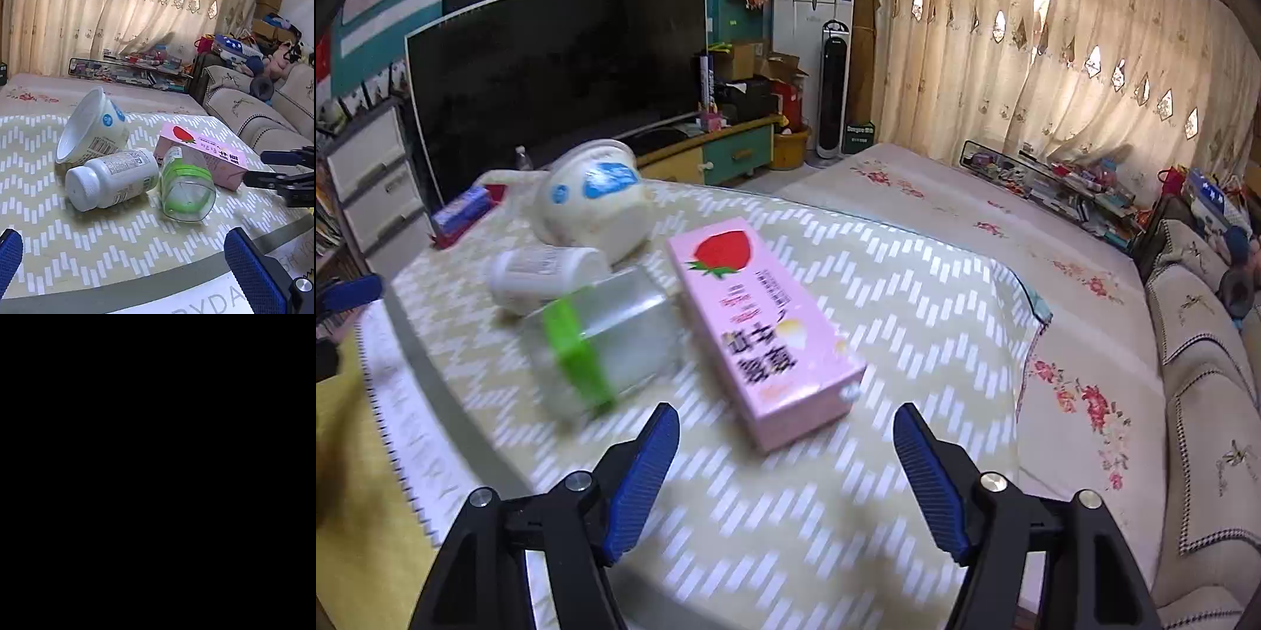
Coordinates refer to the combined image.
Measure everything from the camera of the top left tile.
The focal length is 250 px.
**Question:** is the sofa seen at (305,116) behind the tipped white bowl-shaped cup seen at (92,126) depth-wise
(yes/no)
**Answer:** yes

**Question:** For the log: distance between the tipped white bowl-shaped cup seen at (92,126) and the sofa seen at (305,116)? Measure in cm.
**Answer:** 201.7

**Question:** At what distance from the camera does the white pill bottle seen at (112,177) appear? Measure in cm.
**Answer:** 20.6

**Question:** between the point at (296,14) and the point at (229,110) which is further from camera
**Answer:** point at (296,14)

